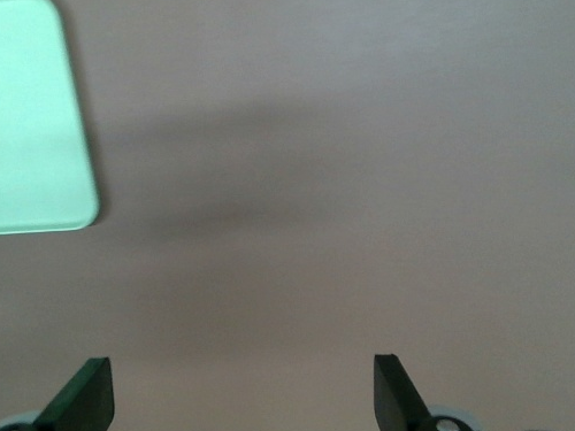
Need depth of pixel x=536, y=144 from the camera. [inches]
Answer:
18.3
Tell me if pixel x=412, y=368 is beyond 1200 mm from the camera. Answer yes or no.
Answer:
no
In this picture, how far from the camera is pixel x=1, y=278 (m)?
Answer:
0.562
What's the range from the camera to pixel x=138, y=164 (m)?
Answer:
0.501
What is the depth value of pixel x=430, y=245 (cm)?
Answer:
50.9
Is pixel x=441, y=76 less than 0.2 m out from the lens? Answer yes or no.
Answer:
no
